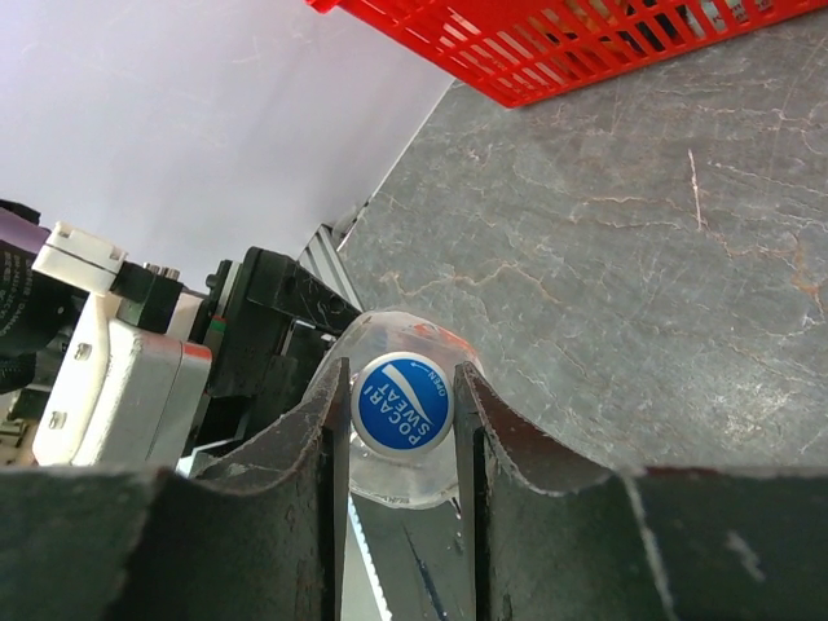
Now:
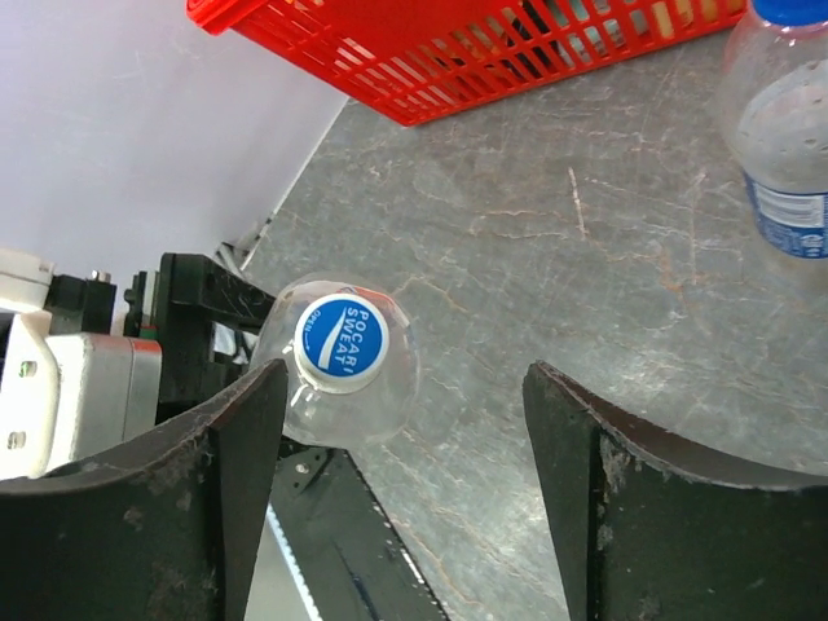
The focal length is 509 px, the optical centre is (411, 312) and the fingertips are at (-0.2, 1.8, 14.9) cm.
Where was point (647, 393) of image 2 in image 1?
[764, 408]
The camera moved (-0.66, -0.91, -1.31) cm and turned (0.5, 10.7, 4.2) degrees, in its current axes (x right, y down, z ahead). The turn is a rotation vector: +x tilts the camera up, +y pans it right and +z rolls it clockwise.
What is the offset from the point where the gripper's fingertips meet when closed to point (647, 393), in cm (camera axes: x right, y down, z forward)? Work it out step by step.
In image 1: (764, 408)
Lens distortion: small
Without the rotation = (764, 408) rotated by (-0.5, -10.7, -4.2) degrees = (644, 382)
Shift in y = 382 - 393 = -11 px
Pixels from centre = 382 - 312 = 70 px
Depth = (focal length * move down - pixels from centre * move ahead) / shift = (509 * (-0.91) - 70 * (-1.31)) / (-11) = (-463.19 - (-91.7)) / (-11) = -371.49 / (-11) = 33.8 cm
Right of the camera ≈ 15.7 cm
Down from the camera ≈ 5.5 cm
Offset = (right, down, depth) - fingertips = (15.7, 5.5, 33.8) - (-0.2, 1.8, 14.9) = (15.9, 3.7, 18.9) cm
Between the fingers? no
